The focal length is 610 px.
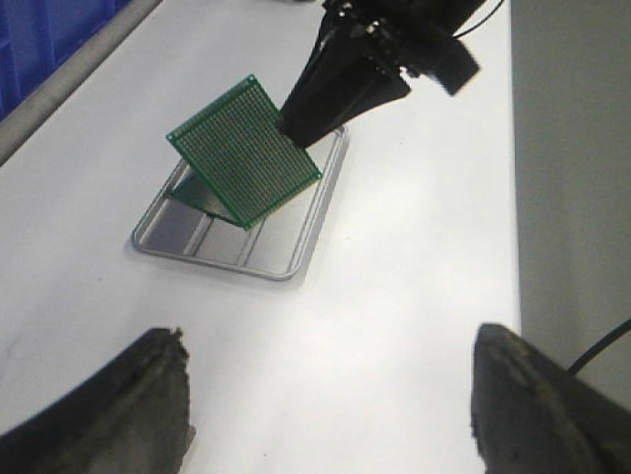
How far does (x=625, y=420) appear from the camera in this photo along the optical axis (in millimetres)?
83

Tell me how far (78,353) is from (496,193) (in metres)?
0.403

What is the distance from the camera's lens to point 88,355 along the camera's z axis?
0.447 meters

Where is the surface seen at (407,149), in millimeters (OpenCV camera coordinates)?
(98, -93, 649)

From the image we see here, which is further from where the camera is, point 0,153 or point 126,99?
point 126,99

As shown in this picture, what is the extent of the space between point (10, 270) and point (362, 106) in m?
0.325

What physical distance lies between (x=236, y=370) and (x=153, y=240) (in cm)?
15.1

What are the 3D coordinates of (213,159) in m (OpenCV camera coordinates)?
(-0.072, -0.054, 0.429)

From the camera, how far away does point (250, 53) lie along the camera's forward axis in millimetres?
778

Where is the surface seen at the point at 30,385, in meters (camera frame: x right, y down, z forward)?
(-0.195, 0.102, 0.427)

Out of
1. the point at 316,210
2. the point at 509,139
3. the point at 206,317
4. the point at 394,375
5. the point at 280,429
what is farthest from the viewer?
the point at 509,139

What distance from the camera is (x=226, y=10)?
2.830ft

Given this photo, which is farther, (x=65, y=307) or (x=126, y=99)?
(x=126, y=99)

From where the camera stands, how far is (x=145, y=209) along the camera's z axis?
0.560 meters

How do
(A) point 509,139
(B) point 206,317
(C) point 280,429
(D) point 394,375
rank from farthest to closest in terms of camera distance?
(A) point 509,139 → (B) point 206,317 → (D) point 394,375 → (C) point 280,429

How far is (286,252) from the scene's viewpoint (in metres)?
0.527

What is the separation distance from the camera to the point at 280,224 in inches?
21.73

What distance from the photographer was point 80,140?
62.7 centimetres

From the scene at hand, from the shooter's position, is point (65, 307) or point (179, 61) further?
point (179, 61)

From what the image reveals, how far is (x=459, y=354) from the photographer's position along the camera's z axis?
46.2cm

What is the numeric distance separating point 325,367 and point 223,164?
0.164m

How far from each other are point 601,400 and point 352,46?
27.3cm

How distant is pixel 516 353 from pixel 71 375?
399 millimetres
